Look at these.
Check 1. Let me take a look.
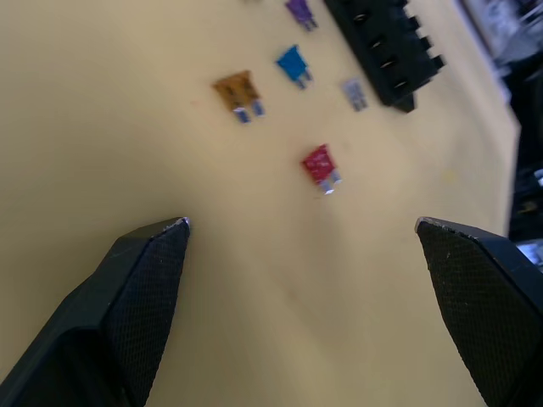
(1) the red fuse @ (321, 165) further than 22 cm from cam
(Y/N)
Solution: N
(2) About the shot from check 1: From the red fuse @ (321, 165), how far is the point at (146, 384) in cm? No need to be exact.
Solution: Approximately 11 cm.
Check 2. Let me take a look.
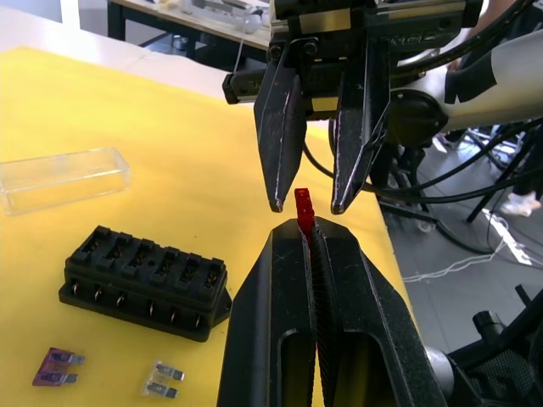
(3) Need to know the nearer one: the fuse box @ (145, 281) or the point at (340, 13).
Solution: The closer one is the point at (340, 13).
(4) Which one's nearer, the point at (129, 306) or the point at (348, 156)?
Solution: The point at (348, 156) is closer.
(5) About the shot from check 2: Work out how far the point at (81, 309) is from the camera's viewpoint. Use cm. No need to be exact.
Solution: About 21 cm from the camera.
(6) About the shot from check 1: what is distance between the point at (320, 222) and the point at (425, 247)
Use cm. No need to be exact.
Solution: They're about 5 cm apart.
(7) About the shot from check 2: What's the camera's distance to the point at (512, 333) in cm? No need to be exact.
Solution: About 56 cm.
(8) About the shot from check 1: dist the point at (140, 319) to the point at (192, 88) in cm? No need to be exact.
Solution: Looks like 8 cm.
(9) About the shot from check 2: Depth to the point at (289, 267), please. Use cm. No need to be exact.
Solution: Estimated at 7 cm.
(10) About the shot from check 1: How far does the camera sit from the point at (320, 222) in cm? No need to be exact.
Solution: Somewhere near 14 cm.
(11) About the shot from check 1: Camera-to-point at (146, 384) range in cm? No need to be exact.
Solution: 7 cm from the camera.
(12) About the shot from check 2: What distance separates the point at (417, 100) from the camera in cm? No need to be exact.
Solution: About 30 cm.
